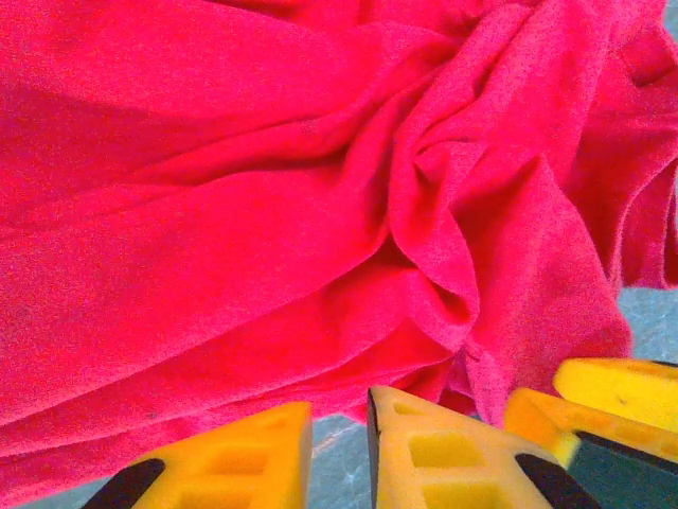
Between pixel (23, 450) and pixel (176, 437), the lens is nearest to pixel (23, 450).
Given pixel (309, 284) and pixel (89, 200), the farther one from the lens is pixel (309, 284).
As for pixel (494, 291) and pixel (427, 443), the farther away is pixel (494, 291).
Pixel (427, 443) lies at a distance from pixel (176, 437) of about 11.4 centimetres.
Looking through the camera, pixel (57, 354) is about 12.5 centimetres away.
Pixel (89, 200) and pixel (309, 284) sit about 7.4 centimetres from each other.
